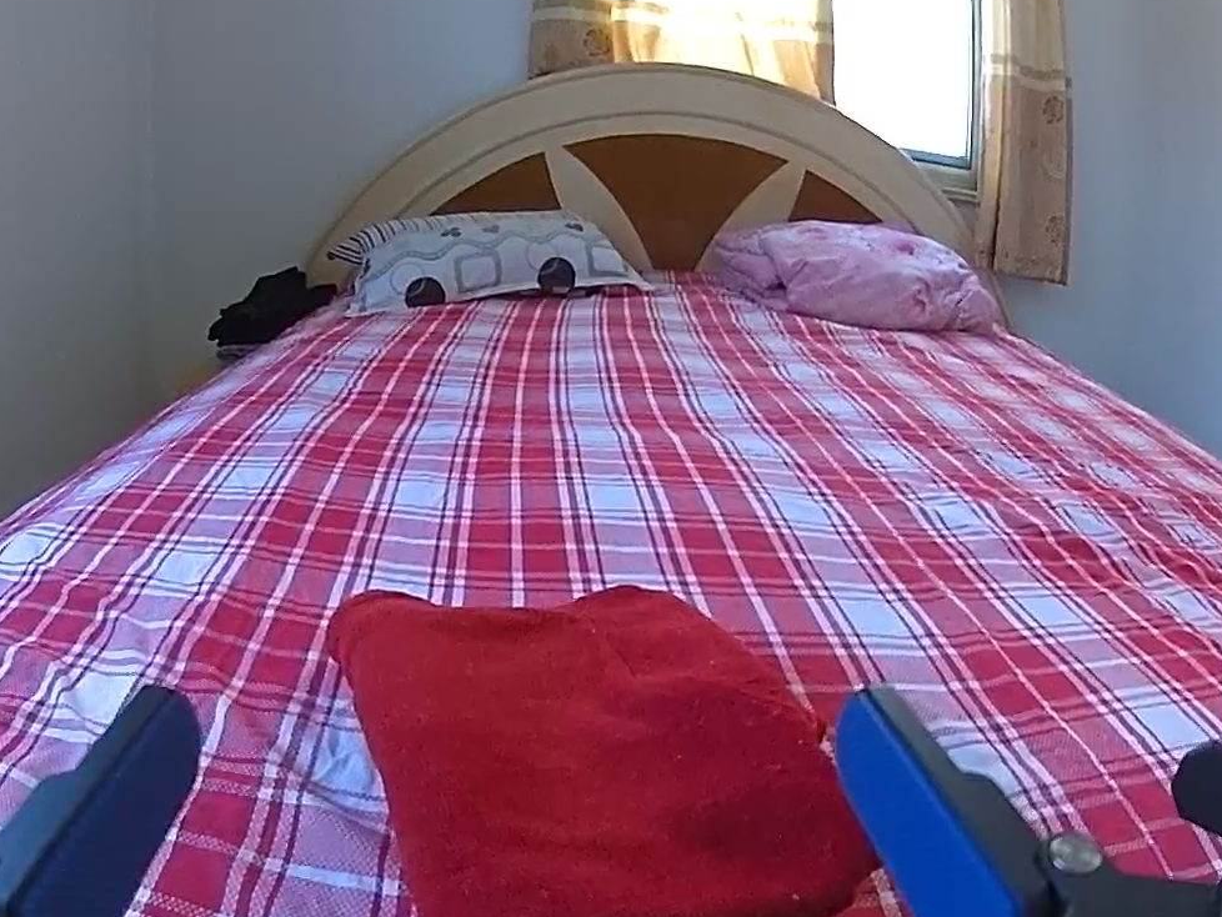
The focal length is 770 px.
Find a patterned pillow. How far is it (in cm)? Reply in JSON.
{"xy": [482, 256], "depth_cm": 147.0}
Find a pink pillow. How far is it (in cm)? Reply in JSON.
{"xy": [861, 272], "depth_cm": 140.8}
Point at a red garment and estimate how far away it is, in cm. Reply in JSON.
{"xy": [596, 796], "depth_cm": 28.6}
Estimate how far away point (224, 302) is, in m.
2.059
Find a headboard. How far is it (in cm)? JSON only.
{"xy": [632, 123], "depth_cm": 175.5}
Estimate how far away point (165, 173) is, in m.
1.945
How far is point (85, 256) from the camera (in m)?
1.644
